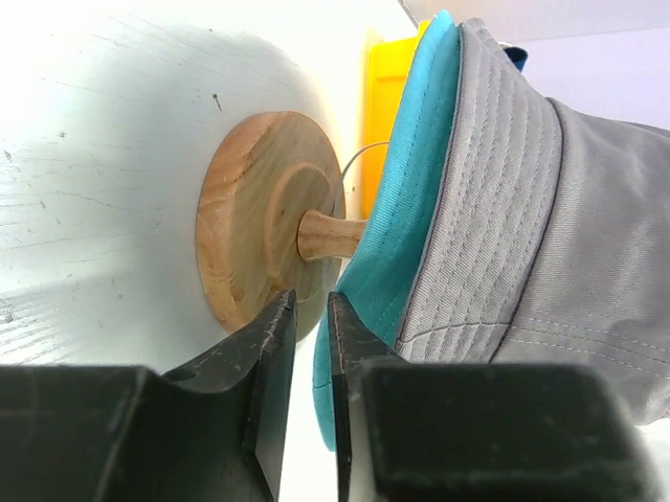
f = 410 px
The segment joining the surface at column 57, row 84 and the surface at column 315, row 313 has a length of 21 cm.
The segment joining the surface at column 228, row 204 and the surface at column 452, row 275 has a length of 12 cm.
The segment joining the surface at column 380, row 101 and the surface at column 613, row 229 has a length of 29 cm.
